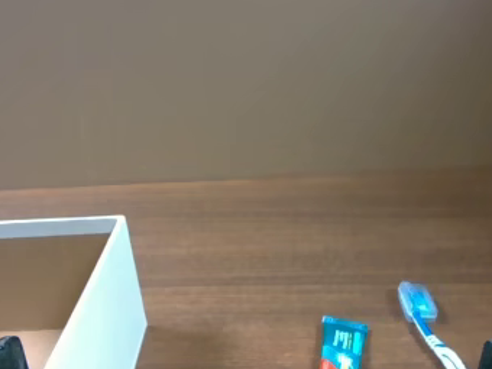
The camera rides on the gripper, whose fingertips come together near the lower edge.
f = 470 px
is the toothbrush near (418,306) more right than the gripper fingers
Yes.

is the toothpaste tube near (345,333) more right than the gripper fingers
Yes.

Approach-axis distance from fingertips to the toothbrush near (418,306), please. Give it in millimeters. Digits only.
229

Distance the end effector must still advance to come level with the toothpaste tube? Give it in millimeters. Digits only.
201

